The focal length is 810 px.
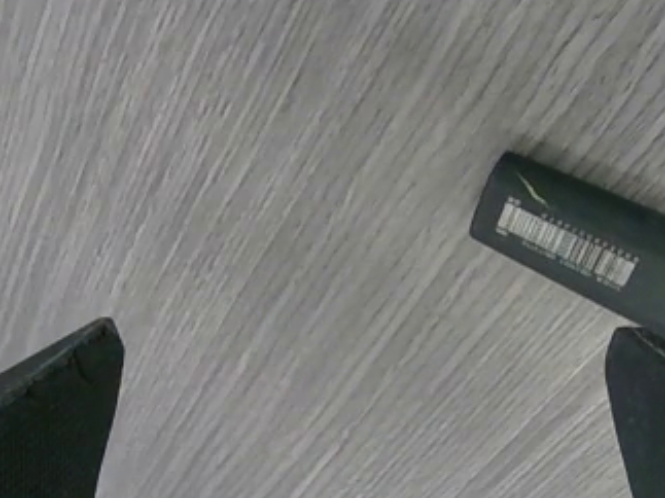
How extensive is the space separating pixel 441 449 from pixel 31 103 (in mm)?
162

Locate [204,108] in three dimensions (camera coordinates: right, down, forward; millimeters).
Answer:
(-35, -39, 225)

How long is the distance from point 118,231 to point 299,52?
0.092 meters

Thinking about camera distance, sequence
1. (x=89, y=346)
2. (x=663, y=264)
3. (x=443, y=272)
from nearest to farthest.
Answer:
(x=89, y=346) < (x=663, y=264) < (x=443, y=272)

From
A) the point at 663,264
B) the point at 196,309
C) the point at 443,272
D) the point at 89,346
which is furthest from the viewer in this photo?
the point at 196,309

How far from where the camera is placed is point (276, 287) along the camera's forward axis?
0.789ft

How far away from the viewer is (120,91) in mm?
235

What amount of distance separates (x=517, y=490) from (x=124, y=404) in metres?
0.143

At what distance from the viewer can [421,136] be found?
200 mm

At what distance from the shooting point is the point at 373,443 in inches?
9.87

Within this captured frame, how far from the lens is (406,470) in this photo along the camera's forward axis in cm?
24.9

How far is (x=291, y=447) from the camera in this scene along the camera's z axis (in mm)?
267

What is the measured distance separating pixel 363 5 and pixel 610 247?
8.1 cm

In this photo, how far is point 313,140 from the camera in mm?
214

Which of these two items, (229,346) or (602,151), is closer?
(602,151)

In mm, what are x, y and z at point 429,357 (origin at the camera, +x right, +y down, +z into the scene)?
(28, 30, 228)

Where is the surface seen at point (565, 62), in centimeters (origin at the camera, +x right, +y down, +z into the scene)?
(5.2, -4.2, 17.6)

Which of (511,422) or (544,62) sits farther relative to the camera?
(511,422)

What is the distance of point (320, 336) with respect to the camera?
242 mm

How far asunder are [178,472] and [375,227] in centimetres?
13.7

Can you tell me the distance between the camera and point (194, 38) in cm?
21.7

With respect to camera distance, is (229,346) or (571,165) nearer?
(571,165)

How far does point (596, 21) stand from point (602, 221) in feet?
0.143
